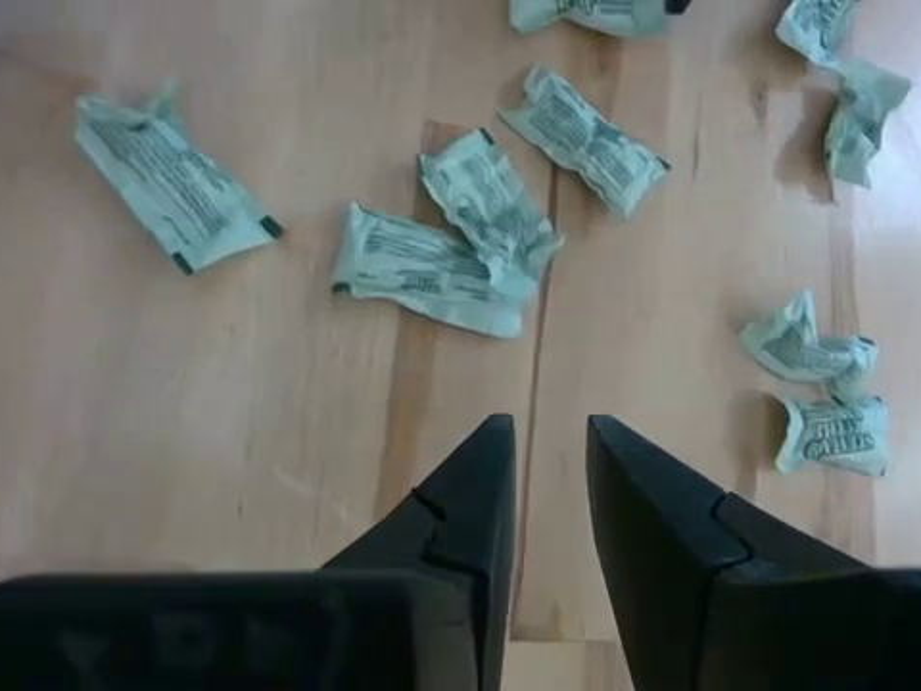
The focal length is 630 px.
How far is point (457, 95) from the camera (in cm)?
19.9
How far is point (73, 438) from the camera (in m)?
0.15
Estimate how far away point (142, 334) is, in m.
0.16
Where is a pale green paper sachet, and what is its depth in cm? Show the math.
Location: (194, 208)
Endpoints: (120, 105), (232, 254)
Span in pixels = sqrt((232 - 120)^2 + (254 - 105)^2) = 186 px
Real span ≈ 4.6 cm
Depth = focal length * real span / span in pixels = 630 * 4.6 / 186 = 15.6 cm
